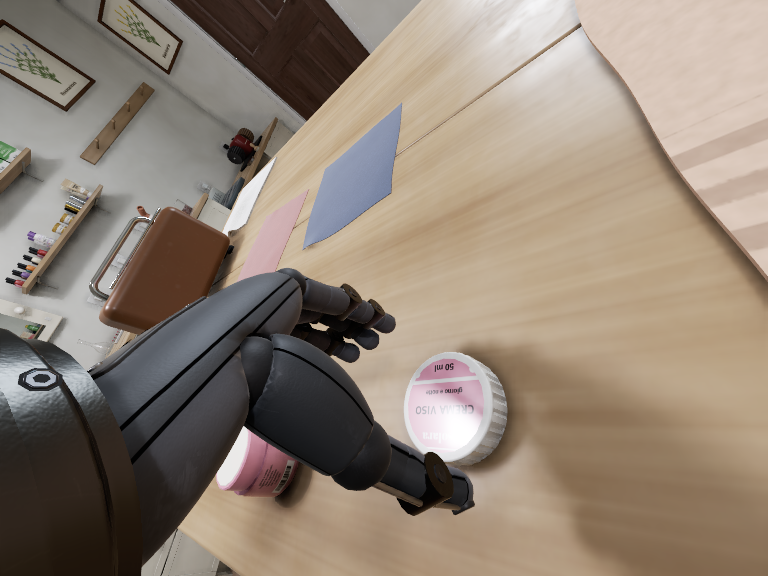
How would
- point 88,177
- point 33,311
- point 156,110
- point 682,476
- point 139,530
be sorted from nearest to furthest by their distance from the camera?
1. point 139,530
2. point 682,476
3. point 33,311
4. point 88,177
5. point 156,110

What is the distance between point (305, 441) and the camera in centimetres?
7.6

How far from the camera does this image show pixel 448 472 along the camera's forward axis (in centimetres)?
10.6

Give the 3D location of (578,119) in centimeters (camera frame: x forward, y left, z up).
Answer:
(20.8, -12.7, 11.0)

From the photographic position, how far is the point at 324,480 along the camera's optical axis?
0.228 meters

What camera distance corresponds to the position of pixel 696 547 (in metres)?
0.102

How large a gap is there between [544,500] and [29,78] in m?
3.168

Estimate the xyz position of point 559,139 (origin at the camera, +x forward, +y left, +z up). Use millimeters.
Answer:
(212, -117, 99)

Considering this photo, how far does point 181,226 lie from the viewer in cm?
66.2

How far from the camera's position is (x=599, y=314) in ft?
0.495

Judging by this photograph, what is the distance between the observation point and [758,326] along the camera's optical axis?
0.373 ft

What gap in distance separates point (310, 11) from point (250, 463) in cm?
266.4

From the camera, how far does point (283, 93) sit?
100.14 inches

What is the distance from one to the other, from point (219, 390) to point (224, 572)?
7.204 feet

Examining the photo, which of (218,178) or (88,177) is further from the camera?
(218,178)

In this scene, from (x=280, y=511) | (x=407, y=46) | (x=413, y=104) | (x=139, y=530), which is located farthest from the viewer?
(x=407, y=46)

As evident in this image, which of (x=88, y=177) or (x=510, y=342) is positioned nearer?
(x=510, y=342)

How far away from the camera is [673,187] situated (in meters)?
0.152

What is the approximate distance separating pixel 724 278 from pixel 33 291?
8.448 ft

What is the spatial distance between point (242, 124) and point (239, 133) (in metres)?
0.279

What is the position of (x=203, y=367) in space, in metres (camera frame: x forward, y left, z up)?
(0.064, 0.036, -0.016)

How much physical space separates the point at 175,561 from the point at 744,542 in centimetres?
204.4

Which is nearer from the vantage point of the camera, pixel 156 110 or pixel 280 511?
pixel 280 511
